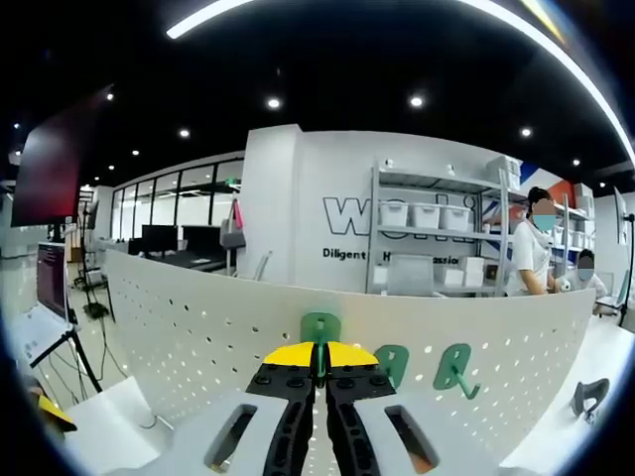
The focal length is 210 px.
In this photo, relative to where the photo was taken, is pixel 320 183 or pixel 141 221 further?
pixel 141 221

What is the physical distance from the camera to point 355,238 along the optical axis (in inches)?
99.51

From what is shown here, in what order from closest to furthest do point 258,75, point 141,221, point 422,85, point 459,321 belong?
1. point 459,321
2. point 422,85
3. point 258,75
4. point 141,221

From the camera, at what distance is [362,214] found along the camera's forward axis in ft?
8.197

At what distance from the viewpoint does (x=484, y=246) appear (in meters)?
2.142

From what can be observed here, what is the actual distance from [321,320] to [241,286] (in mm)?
65

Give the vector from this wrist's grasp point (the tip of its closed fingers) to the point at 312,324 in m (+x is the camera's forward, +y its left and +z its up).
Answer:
(0.002, 0.017, 0.004)

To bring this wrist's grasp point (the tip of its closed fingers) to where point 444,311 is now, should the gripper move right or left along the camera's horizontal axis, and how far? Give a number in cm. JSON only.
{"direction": "right", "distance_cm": 7.1}

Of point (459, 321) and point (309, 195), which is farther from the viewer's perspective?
point (309, 195)

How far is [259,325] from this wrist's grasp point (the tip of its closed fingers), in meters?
0.060

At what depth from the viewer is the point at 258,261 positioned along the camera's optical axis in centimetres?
247.2

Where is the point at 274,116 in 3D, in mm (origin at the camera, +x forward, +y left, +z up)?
(2755, 717, 2003)

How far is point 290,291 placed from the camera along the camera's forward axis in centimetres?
13.9

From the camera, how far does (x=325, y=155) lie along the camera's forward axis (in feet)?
8.403

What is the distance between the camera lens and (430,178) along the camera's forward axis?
1.873 meters

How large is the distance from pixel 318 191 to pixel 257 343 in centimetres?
256.0

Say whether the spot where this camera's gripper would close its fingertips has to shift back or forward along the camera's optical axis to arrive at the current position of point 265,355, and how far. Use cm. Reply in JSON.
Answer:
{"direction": "forward", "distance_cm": 1.9}

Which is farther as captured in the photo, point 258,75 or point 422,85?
point 258,75

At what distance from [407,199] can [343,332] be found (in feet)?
8.409

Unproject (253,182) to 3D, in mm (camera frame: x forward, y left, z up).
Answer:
(2465, 843, 790)

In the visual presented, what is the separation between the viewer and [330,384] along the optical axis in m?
0.075

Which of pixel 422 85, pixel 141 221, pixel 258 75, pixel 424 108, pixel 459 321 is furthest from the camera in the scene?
pixel 141 221

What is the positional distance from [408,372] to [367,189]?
8.290ft

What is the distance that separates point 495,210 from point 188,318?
10.403 ft

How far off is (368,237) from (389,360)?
2435 mm

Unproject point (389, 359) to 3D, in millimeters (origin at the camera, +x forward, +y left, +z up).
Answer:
(127, -48, -80)

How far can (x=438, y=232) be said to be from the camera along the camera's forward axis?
1.764 metres
